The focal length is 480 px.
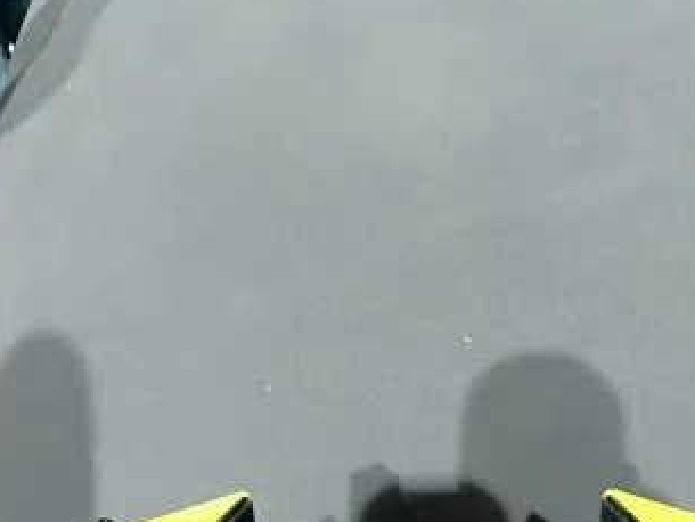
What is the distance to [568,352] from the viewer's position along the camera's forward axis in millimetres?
202

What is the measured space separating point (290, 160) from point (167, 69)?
0.603 ft

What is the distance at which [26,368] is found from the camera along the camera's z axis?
279 millimetres

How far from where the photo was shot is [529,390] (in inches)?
7.85

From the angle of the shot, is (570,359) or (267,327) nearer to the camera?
(570,359)

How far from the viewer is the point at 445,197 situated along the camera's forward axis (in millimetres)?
253

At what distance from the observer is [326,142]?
29.0 centimetres

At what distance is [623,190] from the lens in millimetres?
231

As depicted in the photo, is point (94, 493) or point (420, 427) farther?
point (94, 493)

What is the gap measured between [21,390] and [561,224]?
35.7cm

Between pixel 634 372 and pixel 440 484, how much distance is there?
0.104 meters

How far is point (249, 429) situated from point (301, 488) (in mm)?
40

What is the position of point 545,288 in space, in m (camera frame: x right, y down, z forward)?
(0.094, 0.012, 0.218)

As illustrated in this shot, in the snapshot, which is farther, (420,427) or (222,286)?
(222,286)

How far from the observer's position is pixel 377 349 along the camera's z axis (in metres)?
0.226

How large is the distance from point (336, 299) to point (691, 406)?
0.183 metres

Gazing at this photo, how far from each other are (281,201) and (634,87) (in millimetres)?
234

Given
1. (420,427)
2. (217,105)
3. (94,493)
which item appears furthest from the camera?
(217,105)

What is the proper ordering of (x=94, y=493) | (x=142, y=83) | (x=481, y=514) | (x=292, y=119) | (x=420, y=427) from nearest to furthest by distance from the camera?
(x=481, y=514) → (x=420, y=427) → (x=94, y=493) → (x=292, y=119) → (x=142, y=83)

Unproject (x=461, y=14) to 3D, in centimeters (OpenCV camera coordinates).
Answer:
(7.6, -18.7, 32.2)

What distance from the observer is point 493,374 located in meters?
0.207

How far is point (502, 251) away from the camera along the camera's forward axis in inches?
9.13

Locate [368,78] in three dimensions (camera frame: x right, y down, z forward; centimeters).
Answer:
(1.0, -12.2, 30.8)
